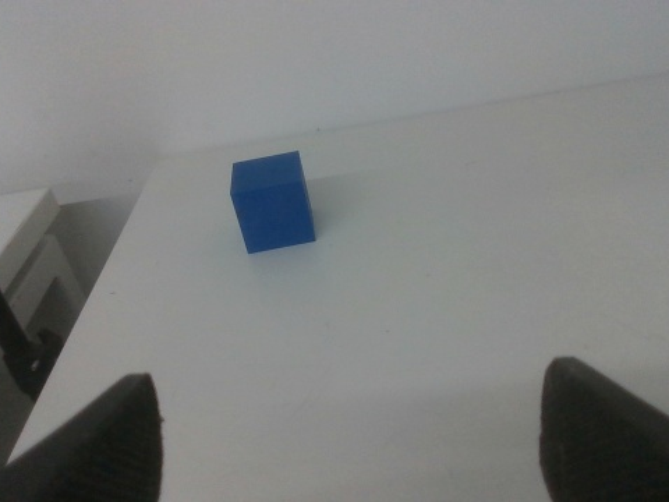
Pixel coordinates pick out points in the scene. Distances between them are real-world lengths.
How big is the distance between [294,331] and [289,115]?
12.05 inches

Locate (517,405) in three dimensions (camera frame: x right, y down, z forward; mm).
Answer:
(85, 72, 293)

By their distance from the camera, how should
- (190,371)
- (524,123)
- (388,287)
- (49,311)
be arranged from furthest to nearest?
(49,311) → (524,123) → (388,287) → (190,371)

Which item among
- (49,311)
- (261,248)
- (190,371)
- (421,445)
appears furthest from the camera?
(49,311)

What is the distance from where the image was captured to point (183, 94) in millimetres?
608

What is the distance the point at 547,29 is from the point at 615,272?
11.79 inches

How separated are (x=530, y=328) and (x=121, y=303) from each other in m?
0.266

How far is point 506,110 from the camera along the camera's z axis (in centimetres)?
59.1

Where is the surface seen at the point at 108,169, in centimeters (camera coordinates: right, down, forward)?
(-23.2, -8.4, 65.3)

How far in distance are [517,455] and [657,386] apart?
0.076m

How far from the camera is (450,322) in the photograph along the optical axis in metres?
0.352

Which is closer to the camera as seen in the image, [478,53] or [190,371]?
[190,371]

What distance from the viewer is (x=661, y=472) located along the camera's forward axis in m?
0.078

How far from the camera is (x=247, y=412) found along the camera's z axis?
12.71 inches

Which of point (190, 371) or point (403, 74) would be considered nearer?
point (190, 371)

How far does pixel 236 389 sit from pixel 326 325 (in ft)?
0.213

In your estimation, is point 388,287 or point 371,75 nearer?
point 388,287

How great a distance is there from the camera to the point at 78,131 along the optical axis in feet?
2.070

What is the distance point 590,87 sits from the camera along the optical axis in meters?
0.599

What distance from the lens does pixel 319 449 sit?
11.53 inches

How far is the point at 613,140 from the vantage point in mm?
502

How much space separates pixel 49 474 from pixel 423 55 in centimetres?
55.8

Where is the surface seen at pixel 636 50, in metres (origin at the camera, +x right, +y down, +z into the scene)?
(0.277, -0.184, 0.580)
